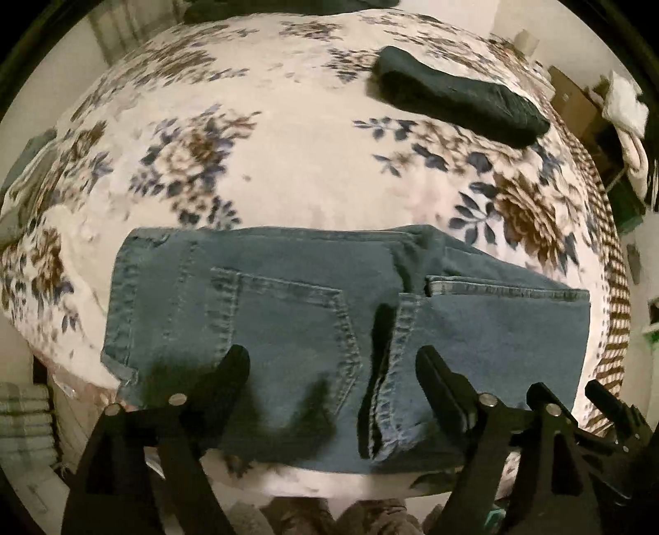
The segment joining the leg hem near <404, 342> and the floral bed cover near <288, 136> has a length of 254mm.
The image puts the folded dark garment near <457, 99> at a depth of 266mm.
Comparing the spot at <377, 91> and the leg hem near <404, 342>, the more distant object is the spot at <377, 91>.
